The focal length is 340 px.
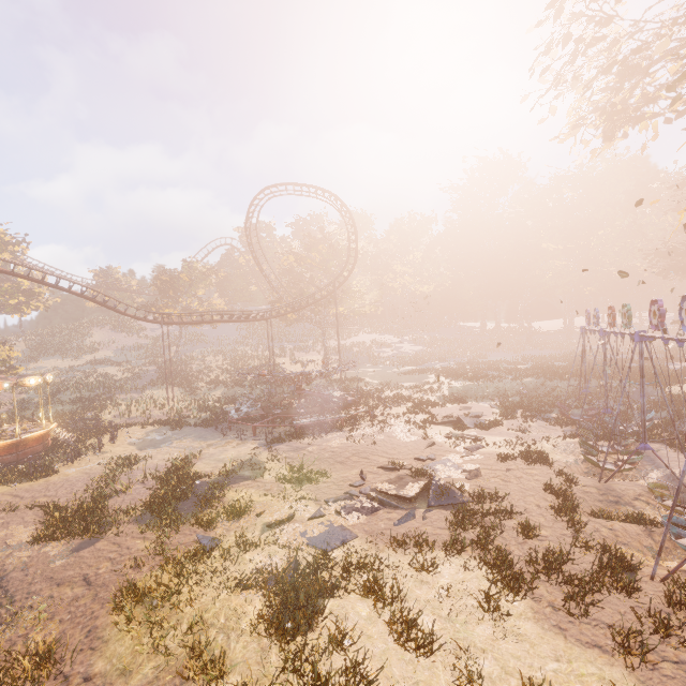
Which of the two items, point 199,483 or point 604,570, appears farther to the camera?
point 199,483

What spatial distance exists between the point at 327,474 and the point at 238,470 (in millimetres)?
4463

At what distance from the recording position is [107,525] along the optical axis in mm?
12430

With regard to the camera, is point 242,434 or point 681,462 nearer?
point 681,462

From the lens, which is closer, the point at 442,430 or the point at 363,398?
the point at 442,430

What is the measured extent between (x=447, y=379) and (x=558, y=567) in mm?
28738

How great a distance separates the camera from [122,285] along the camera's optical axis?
67312 mm

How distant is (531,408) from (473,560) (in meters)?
18.5

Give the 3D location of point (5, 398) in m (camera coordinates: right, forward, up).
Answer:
(-36.98, 37.62, -6.06)

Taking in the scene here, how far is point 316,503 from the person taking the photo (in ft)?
46.0

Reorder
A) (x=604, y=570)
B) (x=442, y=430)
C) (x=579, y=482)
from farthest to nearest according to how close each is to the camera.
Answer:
(x=442, y=430) → (x=579, y=482) → (x=604, y=570)

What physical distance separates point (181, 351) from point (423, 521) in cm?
5738

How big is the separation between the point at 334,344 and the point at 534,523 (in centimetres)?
5841

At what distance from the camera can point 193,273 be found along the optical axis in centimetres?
5197

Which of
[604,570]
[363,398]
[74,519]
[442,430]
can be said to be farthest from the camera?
[363,398]

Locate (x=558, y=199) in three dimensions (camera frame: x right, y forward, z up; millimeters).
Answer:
(43173, 68562, 28603)

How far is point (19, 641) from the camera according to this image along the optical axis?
8.53 metres

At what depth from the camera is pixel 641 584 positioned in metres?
8.79

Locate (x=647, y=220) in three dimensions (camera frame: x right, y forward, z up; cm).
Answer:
(5840, 6569, 2350)

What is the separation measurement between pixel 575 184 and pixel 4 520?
85.4 meters

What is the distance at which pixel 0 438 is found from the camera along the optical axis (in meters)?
22.3

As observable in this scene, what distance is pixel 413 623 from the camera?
8008 mm

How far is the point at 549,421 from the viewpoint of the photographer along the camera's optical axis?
2344 centimetres
